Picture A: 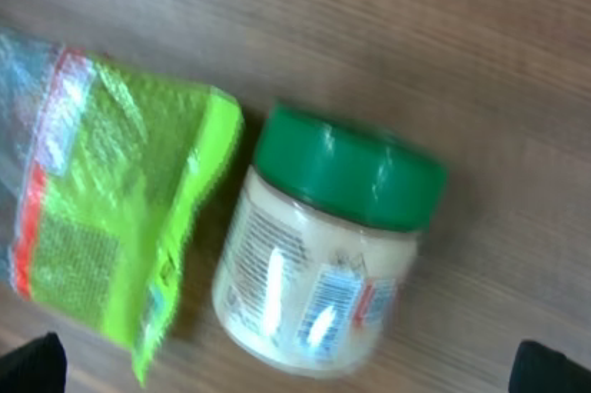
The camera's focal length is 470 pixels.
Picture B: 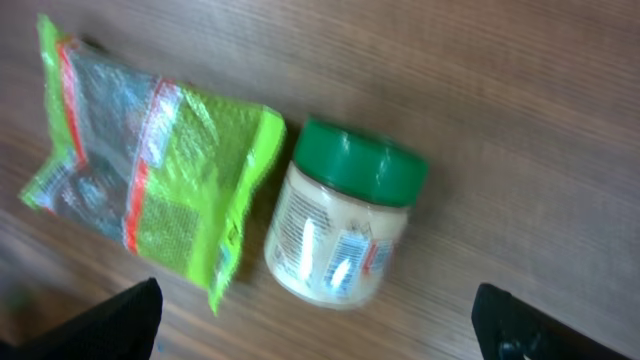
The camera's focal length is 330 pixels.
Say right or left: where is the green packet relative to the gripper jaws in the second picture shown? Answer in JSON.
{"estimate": "left"}
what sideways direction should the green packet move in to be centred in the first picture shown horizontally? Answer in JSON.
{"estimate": "right"}
